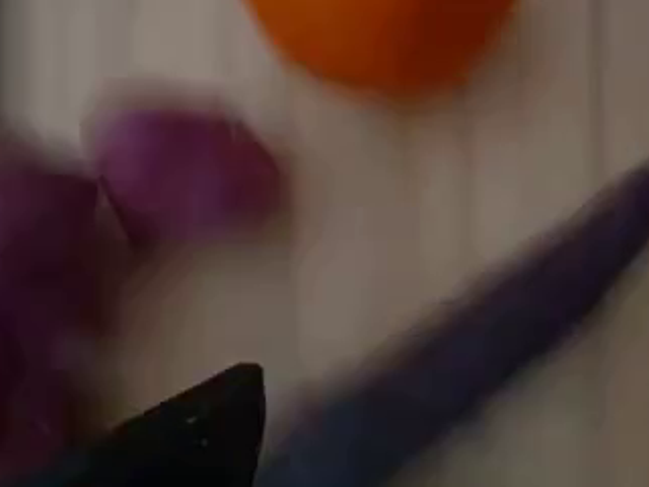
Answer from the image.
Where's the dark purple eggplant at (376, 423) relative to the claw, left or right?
Left, that's it.
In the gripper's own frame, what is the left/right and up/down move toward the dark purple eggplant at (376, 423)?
It's 23 millimetres to the left and 34 millimetres down in the gripper's frame.
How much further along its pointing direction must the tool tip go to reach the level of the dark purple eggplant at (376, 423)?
About 48 millimetres.
